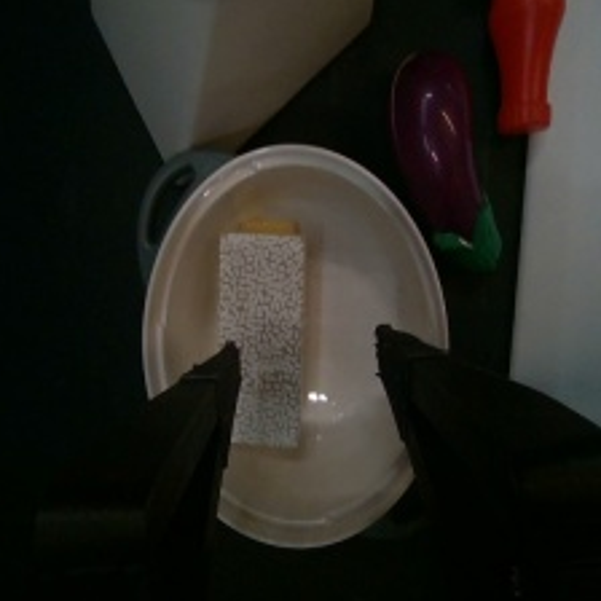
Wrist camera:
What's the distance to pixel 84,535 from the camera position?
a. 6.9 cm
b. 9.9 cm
a.
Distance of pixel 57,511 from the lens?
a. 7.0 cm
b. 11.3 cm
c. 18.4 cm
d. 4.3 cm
a.
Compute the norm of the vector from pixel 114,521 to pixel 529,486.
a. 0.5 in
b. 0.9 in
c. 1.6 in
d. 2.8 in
d.
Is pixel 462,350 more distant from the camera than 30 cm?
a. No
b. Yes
a.
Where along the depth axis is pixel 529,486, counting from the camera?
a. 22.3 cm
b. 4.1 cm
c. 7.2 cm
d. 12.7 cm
c.
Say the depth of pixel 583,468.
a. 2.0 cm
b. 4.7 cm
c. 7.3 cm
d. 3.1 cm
c.
